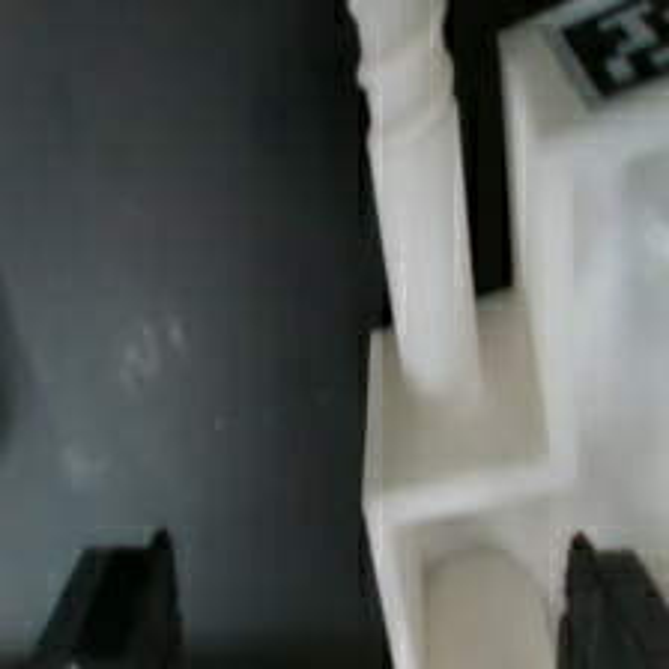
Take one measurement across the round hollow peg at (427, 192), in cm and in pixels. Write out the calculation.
Actual size ≈ 1.4 cm
Opposite edges: (377, 199), (460, 189)
Size in pixels = √((460 - 377)² + (199 - 189)²) = 84 px
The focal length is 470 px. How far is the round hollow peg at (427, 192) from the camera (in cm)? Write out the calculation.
Depth = focal length × actual size / size in pixels = 470 × 1.4 / 84 = 7.8 cm
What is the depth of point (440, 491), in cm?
8.1
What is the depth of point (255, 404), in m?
0.119
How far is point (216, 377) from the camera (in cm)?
11.7
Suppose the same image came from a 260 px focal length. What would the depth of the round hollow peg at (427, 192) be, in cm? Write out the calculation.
Depth = focal length × actual size / size in pixels = 260 × 1.4 / 84 = 4.3 cm
